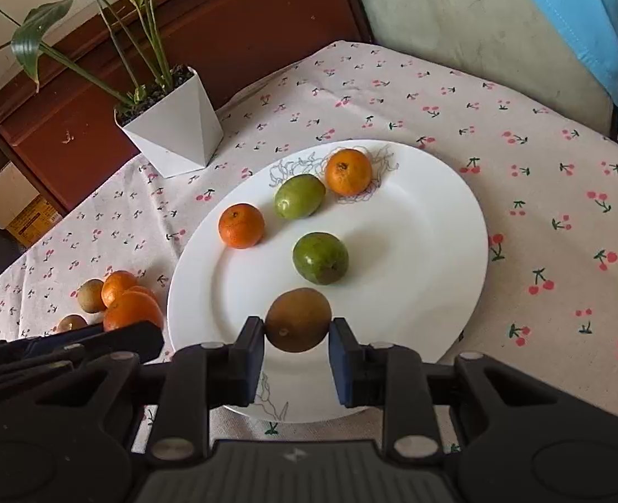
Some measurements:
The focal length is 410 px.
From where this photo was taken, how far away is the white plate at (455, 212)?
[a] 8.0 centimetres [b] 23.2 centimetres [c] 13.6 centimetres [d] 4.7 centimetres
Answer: b
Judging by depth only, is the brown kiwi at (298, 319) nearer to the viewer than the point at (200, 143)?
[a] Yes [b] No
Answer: a
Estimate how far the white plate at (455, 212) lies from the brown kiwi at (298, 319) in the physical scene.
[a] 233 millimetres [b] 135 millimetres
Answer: b
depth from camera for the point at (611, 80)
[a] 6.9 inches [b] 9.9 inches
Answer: b
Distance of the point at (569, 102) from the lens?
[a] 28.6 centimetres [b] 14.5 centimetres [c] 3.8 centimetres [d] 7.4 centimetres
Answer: a
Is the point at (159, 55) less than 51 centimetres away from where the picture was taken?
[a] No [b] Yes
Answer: b
